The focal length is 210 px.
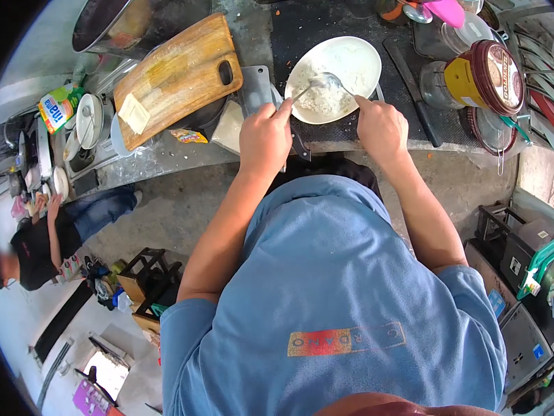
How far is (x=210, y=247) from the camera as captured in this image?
1.000 ft

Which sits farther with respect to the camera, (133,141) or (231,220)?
(133,141)

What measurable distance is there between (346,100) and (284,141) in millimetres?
215

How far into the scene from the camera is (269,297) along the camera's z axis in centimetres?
20.7

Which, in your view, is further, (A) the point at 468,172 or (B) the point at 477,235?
(B) the point at 477,235

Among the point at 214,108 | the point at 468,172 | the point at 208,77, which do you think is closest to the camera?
the point at 208,77

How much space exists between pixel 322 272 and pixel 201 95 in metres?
0.34

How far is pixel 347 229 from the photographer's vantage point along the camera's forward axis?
27.7cm

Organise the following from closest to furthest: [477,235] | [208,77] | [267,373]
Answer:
1. [267,373]
2. [208,77]
3. [477,235]

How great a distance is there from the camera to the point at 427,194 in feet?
0.87

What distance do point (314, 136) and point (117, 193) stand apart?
1450 millimetres

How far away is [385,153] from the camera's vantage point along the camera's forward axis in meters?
0.28

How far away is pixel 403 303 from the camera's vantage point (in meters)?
0.17

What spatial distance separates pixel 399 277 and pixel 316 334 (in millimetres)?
117

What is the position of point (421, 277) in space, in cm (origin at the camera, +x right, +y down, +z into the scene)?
(17.2, 8.4, 20.2)

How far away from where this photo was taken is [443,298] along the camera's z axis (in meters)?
0.17

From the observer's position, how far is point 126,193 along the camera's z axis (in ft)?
4.69

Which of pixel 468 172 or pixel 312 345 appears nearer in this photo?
pixel 312 345

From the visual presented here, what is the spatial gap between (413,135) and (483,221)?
155.5 centimetres

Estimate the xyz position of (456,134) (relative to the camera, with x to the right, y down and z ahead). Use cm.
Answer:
(46.2, -20.1, 38.4)

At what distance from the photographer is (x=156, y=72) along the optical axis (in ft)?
1.04

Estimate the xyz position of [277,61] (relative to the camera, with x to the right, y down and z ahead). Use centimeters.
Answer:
(-0.8, -34.1, 41.2)

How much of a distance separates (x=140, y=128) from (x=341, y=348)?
1.612ft
